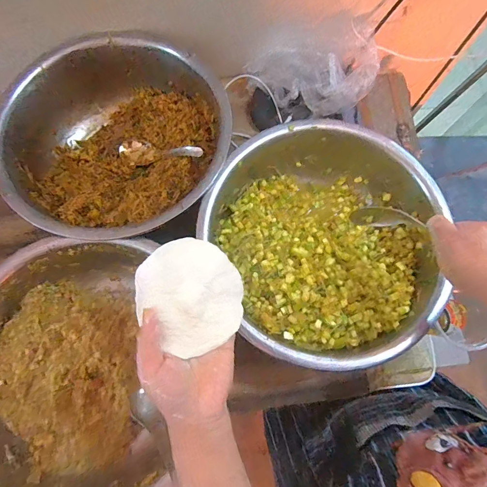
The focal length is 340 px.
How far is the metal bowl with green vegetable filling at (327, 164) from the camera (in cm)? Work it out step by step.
Edges: (196, 220), (451, 218)
Actual size across the line of sight: about 38.2 cm
Size in pixels = sqrt((451 - 196)^2 + (220 - 218)^2) = 255 px
Depth = focal length * actual size / size in pixels = 340 * 38.2 / 255 = 50.9 cm
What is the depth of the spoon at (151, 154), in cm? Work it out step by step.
Edges: (118, 149), (202, 156)
Actual size across the line of sight: about 14.4 cm
Size in pixels = sqrt((202 - 118)^2 + (156 - 149)^2) = 84 px
Depth = focal length * actual size / size in pixels = 340 * 14.4 / 84 = 58.3 cm
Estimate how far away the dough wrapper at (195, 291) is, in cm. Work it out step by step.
Edges: (188, 237), (188, 359)
Actual size across the line of sight: about 11.7 cm
Size in pixels = 359 - 237 = 122 px
Depth = focal length * actual size / size in pixels = 340 * 11.7 / 122 = 32.6 cm
